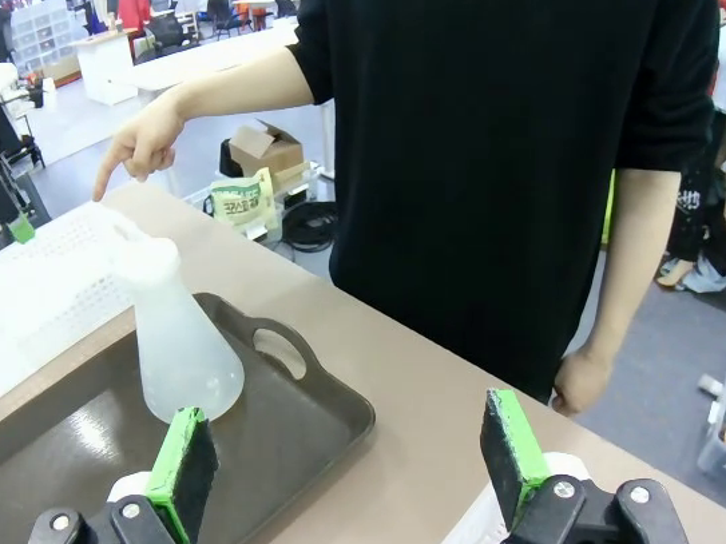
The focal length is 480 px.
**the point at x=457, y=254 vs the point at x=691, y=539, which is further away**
point at x=457, y=254

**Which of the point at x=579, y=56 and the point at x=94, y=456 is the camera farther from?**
point at x=94, y=456

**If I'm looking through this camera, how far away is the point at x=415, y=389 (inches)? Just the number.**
18.4

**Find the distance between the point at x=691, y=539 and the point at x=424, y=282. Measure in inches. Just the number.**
14.9

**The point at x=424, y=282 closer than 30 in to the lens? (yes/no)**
Yes

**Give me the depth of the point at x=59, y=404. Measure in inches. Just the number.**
17.1

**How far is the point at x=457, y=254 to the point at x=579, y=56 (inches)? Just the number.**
8.9

